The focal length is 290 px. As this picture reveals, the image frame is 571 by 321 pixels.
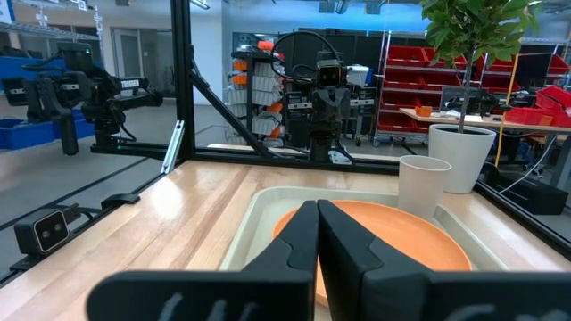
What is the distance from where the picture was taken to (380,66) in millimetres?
3894

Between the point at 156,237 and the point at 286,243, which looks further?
the point at 156,237

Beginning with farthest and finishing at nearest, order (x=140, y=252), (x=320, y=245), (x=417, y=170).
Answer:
(x=417, y=170) > (x=140, y=252) > (x=320, y=245)

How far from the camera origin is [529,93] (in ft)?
8.297

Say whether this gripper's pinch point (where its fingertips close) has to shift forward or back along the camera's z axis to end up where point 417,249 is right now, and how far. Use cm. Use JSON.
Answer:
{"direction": "forward", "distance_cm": 28.9}

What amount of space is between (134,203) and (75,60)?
408 millimetres

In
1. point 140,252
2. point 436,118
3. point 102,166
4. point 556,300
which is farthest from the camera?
point 102,166

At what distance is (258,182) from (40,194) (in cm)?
270.5

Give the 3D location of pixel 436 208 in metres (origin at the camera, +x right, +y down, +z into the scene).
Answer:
(0.264, 0.081, 0.505)

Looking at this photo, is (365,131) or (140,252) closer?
(140,252)

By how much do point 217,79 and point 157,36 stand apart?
3.808 feet

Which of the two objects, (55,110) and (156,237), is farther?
(55,110)

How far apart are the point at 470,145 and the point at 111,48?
18.101ft

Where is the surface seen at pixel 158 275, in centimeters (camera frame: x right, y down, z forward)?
(-1.6, 1.4, 3.6)

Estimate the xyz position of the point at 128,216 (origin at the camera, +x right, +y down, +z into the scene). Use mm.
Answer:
(-259, 89, 472)

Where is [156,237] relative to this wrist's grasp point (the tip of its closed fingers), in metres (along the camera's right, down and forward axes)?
(-0.198, 0.091, 0.308)

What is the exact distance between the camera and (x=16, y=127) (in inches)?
114.73

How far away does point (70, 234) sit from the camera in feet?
1.337

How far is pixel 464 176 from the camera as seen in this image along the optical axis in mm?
611

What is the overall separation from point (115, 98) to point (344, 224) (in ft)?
2.675

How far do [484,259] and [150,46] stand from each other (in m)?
5.428

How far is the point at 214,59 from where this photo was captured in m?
4.932

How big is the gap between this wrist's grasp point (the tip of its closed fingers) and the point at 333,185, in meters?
0.545

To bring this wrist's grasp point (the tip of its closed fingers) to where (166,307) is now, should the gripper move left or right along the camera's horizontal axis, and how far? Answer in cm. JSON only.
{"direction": "left", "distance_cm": 2.6}

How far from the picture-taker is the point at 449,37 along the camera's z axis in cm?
53.0

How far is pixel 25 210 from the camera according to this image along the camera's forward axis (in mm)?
2169

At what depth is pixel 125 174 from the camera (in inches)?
116.53
